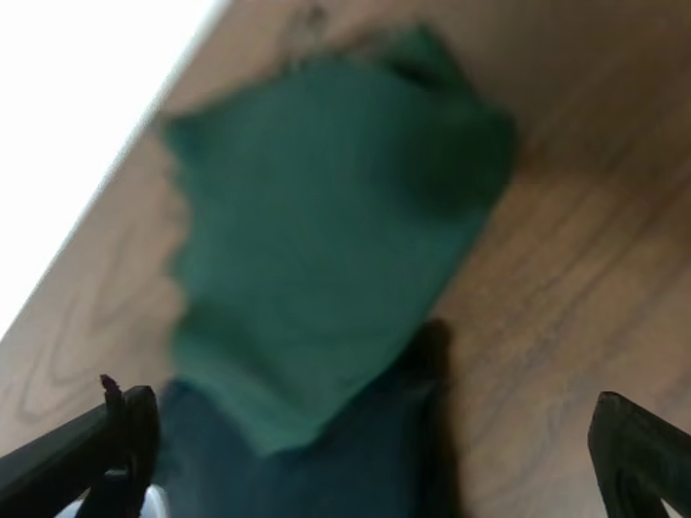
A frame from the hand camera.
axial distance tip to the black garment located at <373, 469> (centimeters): 6
